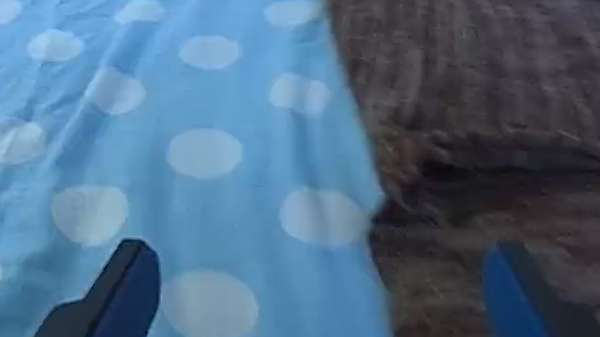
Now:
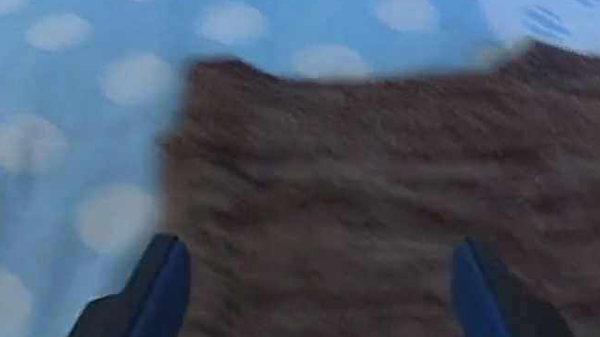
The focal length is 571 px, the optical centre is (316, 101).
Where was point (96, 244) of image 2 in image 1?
[281, 22]
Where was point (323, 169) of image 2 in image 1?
out of view
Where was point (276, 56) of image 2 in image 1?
out of view
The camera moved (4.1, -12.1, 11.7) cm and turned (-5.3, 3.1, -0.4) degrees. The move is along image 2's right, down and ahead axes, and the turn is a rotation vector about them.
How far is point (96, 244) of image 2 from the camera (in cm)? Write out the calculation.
In image 1: (281, 22)
Lens distortion: too large to triangulate
Depth by eye ≈ 18.4 cm
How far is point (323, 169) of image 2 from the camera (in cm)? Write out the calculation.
In image 1: out of view, so can't triangulate
Depth by eye ≈ 20.6 cm
